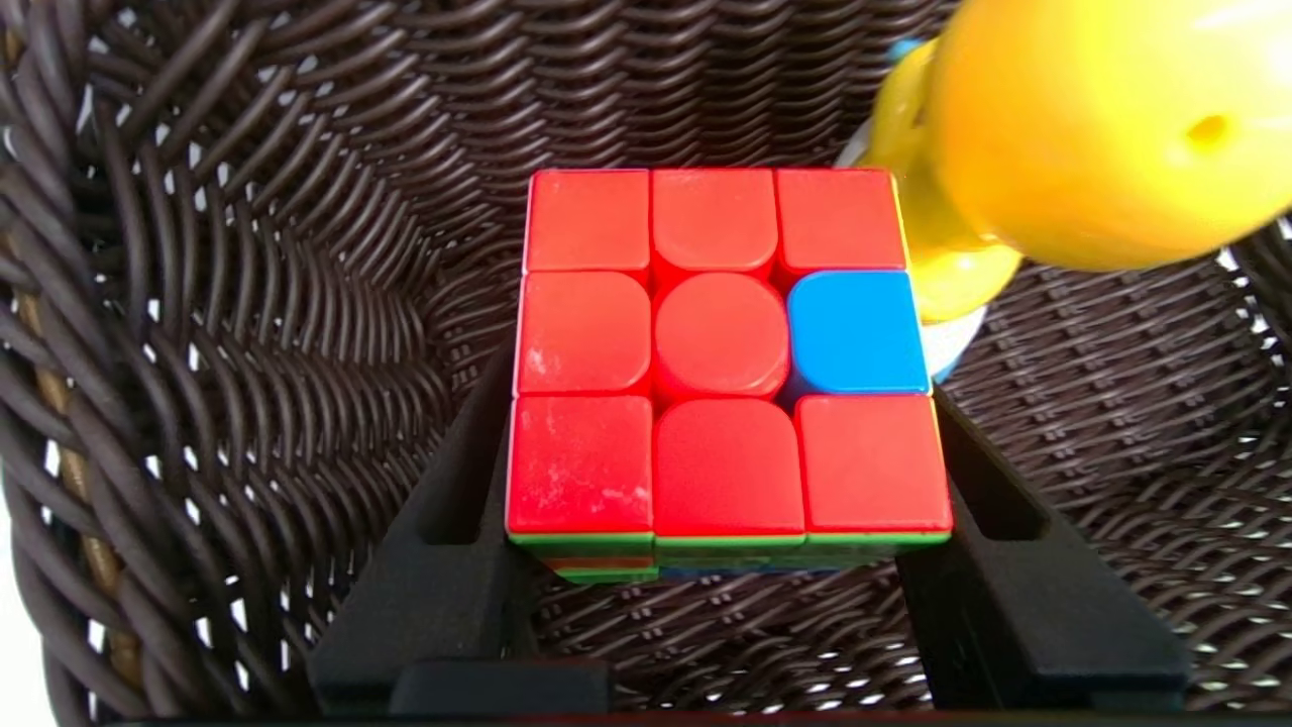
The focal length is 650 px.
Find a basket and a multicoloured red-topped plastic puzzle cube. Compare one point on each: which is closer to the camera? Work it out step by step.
Basket: at (276, 152), depth ≈ 11.5 cm
Multicoloured red-topped plastic puzzle cube: at (729, 450), depth ≈ 8.6 cm
Comparison: 8.6 < 11.5
Closer: multicoloured red-topped plastic puzzle cube
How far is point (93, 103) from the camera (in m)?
0.09
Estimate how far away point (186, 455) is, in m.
0.09
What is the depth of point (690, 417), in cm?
8.8
